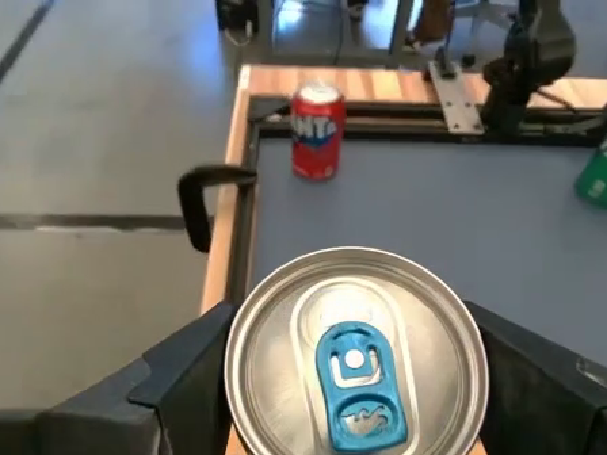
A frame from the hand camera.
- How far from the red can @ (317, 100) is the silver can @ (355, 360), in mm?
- Approx. 468mm
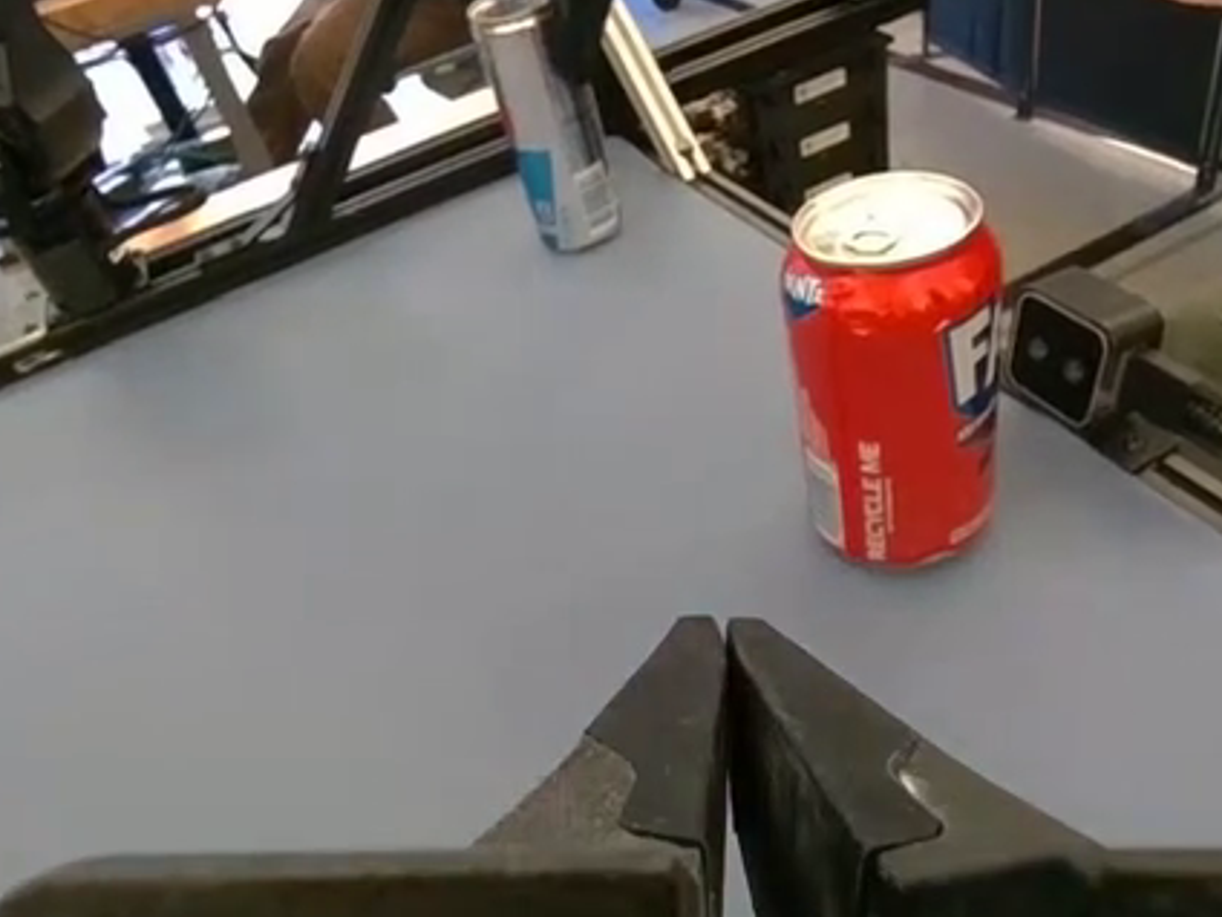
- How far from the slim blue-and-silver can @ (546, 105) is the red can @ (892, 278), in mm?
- Approx. 314mm
